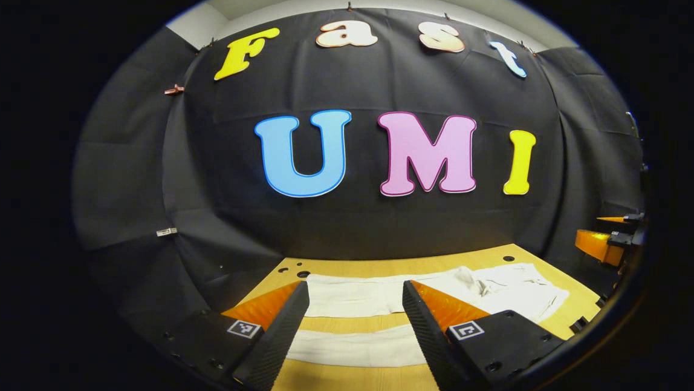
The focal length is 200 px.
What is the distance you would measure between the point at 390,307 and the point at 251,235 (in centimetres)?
62.8

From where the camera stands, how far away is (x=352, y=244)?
2.380ft

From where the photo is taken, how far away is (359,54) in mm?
552

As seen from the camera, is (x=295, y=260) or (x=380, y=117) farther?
(x=295, y=260)

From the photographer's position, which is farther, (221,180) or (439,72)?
(221,180)

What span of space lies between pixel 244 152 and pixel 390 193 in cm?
54.5

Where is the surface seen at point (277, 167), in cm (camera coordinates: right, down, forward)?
(-23.2, -10.4, 61.4)

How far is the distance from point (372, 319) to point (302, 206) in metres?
0.473

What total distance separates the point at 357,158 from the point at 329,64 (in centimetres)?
43.3

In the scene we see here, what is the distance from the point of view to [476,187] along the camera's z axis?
0.592 meters

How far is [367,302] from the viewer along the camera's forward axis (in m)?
0.487

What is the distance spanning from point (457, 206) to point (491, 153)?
27.3 cm

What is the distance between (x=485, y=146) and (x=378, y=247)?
1.989 feet

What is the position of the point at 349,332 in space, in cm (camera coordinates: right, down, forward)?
(0.0, 38.5, 36.8)

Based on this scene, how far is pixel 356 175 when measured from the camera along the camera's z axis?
2.028 ft

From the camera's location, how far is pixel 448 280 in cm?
52.3

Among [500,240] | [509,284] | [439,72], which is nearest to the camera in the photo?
[509,284]

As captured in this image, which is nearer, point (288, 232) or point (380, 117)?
point (380, 117)

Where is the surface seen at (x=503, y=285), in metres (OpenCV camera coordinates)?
(0.485, 0.323, 0.390)

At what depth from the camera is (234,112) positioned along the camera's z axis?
596 millimetres

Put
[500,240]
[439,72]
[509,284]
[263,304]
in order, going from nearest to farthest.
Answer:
[263,304] < [509,284] < [439,72] < [500,240]

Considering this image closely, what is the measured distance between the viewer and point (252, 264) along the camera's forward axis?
2.547ft

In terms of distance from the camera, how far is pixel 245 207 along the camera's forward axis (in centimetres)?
69.0
